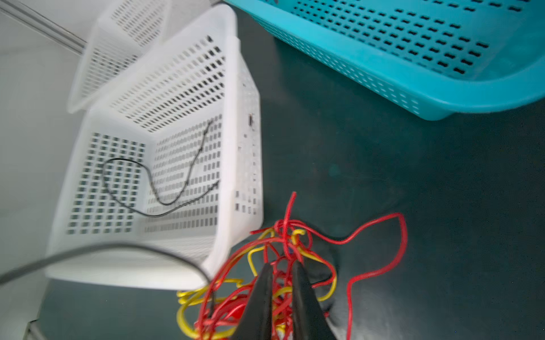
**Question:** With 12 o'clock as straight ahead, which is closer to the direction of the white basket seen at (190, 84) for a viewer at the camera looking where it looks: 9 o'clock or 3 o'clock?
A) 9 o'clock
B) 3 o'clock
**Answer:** A)

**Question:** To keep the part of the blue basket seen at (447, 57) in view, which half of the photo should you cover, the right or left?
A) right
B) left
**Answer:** B)

